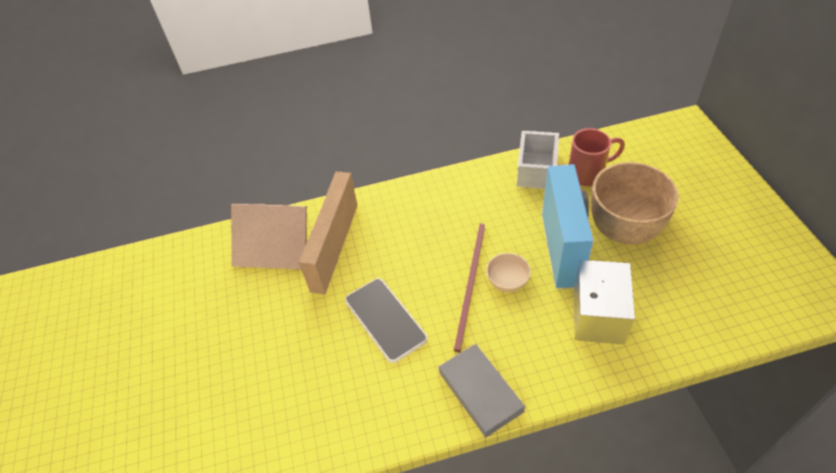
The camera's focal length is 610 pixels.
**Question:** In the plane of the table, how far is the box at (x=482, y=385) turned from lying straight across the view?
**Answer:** 58 degrees

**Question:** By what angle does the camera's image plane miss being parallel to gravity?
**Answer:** 51 degrees

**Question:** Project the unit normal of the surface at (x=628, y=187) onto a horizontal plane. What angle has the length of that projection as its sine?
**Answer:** 76 degrees

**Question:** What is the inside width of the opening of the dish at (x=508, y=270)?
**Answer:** 6.6 cm

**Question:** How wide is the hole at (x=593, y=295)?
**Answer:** 1.3 cm

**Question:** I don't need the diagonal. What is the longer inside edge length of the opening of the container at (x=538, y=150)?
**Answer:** 8.0 cm

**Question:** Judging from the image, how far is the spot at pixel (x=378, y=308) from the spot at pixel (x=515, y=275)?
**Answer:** 22.6 cm

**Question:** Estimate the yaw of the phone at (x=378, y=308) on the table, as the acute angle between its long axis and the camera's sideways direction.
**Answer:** 56 degrees

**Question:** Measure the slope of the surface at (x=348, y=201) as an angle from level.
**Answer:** 90 degrees

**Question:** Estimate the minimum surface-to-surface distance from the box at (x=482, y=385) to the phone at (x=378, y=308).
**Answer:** 5.1 cm

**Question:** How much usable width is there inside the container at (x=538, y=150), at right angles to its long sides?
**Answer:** 5.4 cm

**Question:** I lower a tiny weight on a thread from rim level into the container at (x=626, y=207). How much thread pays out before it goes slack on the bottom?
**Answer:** 6.5 cm

